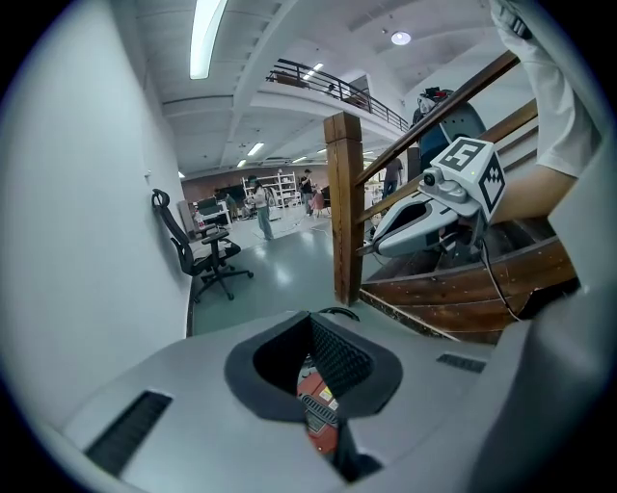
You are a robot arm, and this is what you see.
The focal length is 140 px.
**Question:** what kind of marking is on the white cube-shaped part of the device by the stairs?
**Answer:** black-and-white square fiducial markers

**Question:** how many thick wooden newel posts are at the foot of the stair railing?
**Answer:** There is one thick wooden post.

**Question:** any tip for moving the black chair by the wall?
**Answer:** roll it gently on its casters

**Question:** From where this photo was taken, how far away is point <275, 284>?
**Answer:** 1.49 m.

